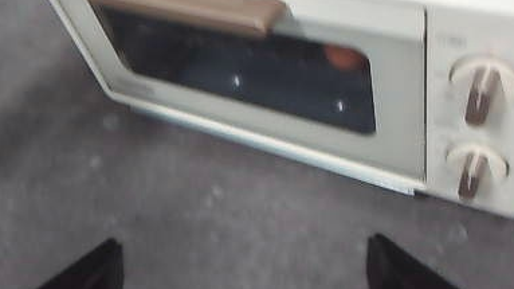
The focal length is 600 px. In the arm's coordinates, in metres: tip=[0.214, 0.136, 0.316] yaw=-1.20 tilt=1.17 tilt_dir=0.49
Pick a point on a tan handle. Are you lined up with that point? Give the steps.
Tan handle: at (234, 12)
Where the gripper would land, going straight down: below the image
Offset right in the image ≈ -0.031 m
Offset up in the image ≈ 0.215 m
Image right, in the arm's axes = (cos(yaw), sin(yaw)) = (cos(-1.20), sin(-1.20)) = (0.362, -0.932)
Image up, in the arm's axes = (-sin(yaw), cos(yaw)) = (0.932, 0.362)
Move = offset right * image right + offset up * image up = -0.031 * (0.362, -0.932) + 0.215 * (0.932, 0.362) = (0.189, 0.107) m
New position = tip + move = (0.214, 0.136) + (0.189, 0.107) = (0.403, 0.243) m
Distance to move = sqrt(0.189^2 + 0.107^2) = 0.217 m
Lined up (within 0.02 m)? 0.217 >= 0.02, so no
